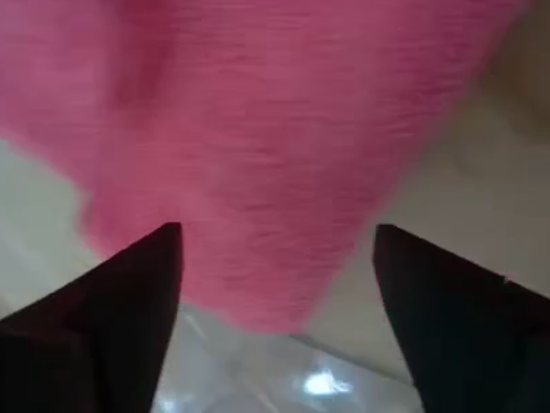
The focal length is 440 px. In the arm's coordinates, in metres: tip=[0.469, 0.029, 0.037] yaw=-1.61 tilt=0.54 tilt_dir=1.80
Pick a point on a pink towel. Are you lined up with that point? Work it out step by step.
Pink towel: pixel (217, 100)
Going straight down, the gripper lands at: (338, 187)
Offset right in the image ≈ -0.042 m
Offset up in the image ≈ 0.021 m
Image right, in the arm's axes = (cos(yaw), sin(yaw)) = (cos(-1.61), sin(-1.61)) = (-0.039, -0.999)
Image up, in the arm's axes = (-sin(yaw), cos(yaw)) = (0.999, -0.039)
Move = offset right × image right + offset up × image up = -0.042 × (-0.039, -0.999) + 0.021 × (0.999, -0.039) = (0.023, 0.041) m
Goal = tip + move = (0.469, 0.029) + (0.023, 0.041) = (0.492, 0.070) m
Length of the move = √(0.023² + 0.041²) = 0.047 m
Lined up (within 0.02 m)? 0.047 ≥ 0.02, so no
